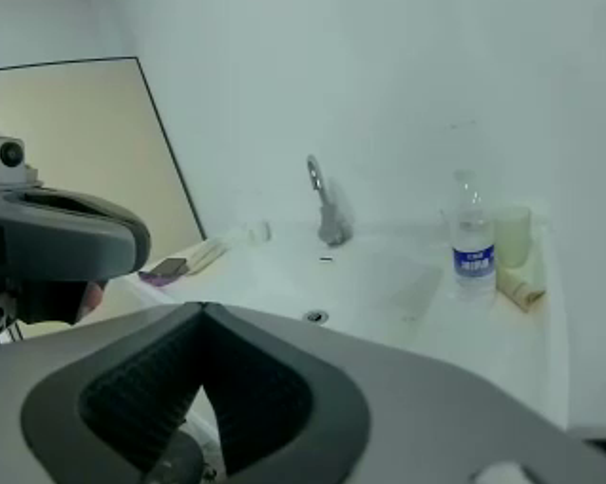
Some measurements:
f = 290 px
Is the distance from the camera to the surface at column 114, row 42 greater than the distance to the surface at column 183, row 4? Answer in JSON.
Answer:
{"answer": true}
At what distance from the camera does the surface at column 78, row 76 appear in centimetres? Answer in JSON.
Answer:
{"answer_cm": 94.4}
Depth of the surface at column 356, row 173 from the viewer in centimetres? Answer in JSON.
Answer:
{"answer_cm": 80.8}
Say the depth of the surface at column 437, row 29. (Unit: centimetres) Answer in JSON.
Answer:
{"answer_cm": 52.8}
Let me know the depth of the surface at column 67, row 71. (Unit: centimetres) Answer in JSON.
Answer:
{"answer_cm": 90.0}
